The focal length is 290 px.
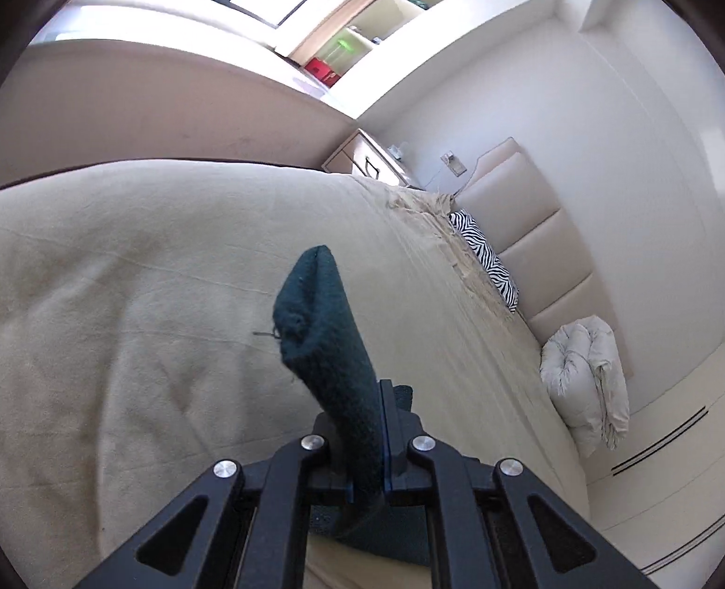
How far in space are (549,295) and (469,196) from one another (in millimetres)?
825

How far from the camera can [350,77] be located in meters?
1.518

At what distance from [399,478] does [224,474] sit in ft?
0.156

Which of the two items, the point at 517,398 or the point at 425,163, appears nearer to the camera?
the point at 517,398

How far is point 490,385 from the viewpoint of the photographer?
0.514m

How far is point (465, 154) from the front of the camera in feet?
5.671

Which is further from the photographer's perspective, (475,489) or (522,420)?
(522,420)

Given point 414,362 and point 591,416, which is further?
point 591,416

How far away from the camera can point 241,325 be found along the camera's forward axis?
18.8 cm

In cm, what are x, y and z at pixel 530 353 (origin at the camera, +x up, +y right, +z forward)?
(-28.3, 83.0, 122.3)

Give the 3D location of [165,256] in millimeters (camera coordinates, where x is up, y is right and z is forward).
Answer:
(29, -137, 164)

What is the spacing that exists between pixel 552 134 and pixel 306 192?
200.5 cm

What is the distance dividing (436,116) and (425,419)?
6.882 ft

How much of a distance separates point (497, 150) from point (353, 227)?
1.674m

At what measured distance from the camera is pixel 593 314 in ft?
4.806

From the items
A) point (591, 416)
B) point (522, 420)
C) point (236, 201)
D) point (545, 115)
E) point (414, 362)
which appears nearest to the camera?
point (236, 201)

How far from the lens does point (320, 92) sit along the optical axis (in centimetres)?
133.7

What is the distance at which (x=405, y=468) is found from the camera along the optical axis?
0.069 m

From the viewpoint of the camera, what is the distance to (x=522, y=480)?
0.054m

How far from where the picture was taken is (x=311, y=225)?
334 mm

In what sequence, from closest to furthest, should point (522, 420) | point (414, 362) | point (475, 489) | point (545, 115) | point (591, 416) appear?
1. point (475, 489)
2. point (414, 362)
3. point (522, 420)
4. point (591, 416)
5. point (545, 115)

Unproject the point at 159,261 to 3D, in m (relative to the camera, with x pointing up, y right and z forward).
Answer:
(0.025, -0.138, 0.158)

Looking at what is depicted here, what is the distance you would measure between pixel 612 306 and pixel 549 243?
66.7 cm
